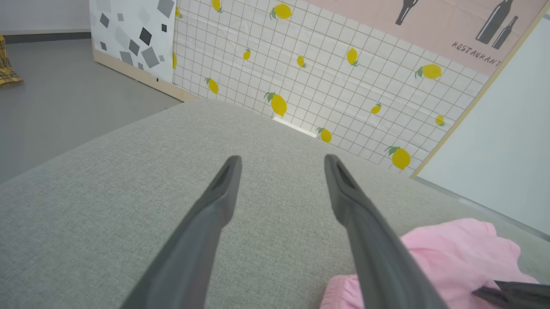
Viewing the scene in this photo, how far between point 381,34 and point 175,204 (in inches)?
33.13

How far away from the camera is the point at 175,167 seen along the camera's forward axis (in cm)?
27.0

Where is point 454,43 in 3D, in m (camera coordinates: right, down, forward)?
(0.611, -0.350, 0.686)

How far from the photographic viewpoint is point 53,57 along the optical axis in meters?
1.12

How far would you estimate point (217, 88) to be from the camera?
102.2 centimetres

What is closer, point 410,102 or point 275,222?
point 275,222

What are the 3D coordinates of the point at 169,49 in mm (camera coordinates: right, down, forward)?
(-505, -471, 999)

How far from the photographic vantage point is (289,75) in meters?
0.89

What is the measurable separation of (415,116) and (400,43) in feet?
0.93

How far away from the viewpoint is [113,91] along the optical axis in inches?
39.86

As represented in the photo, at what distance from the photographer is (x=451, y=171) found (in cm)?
102.8

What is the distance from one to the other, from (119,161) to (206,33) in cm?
84.2

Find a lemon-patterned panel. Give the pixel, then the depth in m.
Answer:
[326,73], 0.844 m

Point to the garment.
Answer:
(451,244)

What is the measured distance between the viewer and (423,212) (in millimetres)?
337

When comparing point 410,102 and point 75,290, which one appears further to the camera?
point 410,102

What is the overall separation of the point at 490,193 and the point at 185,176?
1.44m

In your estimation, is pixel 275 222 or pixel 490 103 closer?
pixel 275 222

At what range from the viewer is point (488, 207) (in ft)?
3.42
